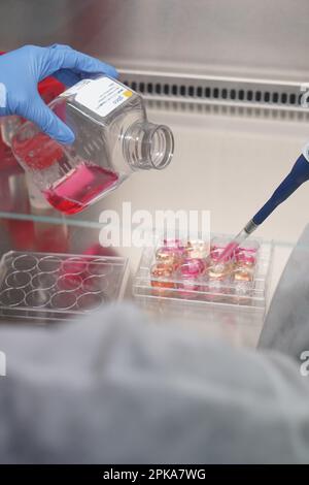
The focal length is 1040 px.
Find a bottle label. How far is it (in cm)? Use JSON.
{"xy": [100, 95], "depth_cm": 91.9}
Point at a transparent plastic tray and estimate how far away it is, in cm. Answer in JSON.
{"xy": [205, 281], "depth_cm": 95.3}
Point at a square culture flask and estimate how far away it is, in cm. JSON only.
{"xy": [93, 146], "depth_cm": 96.1}
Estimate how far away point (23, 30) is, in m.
1.128
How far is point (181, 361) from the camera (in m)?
0.570
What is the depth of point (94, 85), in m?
0.930
